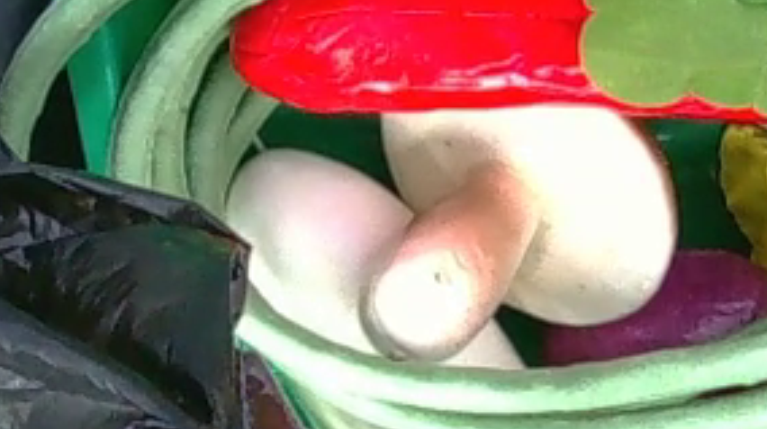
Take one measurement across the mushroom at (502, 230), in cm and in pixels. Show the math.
Physical size ≈ 5.9 cm
Edges: (406, 236), (676, 220)
Size in the image = √((676 − 406)² + (236 − 220)²) = 270 px
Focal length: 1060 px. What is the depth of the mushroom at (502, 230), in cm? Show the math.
Distance = focal length × physical size ÷ size in the image = 1060 × 5.9 ÷ 270 = 23.2 cm
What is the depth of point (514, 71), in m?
0.214
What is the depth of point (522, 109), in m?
0.234
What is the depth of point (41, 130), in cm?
24.5
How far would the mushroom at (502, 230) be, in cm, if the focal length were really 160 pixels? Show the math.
Distance = focal length × physical size ÷ size in the image = 160 × 5.9 ÷ 270 = 3.5 cm
